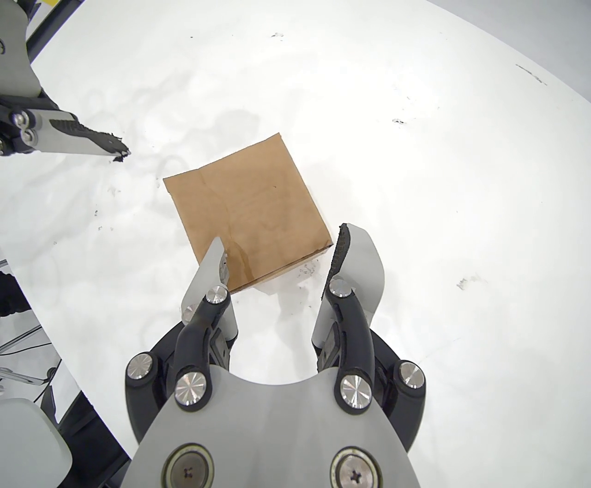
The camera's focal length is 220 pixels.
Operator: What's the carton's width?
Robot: 7.4 centimetres
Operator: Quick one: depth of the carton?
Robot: 13.0 centimetres
